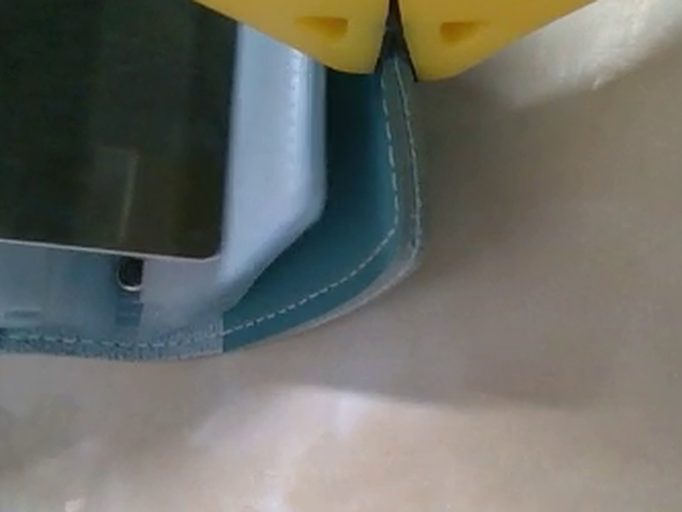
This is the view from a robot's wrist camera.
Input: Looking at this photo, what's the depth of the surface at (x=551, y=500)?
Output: 8.8 centimeters
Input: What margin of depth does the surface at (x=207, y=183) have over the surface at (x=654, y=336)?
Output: 2.8 centimeters
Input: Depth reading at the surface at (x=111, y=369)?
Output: 15.3 centimeters
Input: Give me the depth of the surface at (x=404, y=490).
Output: 10.2 centimeters
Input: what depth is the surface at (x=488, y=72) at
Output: 11.3 centimeters
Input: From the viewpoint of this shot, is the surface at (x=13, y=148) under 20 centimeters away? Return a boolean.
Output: true
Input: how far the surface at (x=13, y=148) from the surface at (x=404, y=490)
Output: 6.8 centimeters
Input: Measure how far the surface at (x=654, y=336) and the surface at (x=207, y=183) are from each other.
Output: 6.2 centimeters
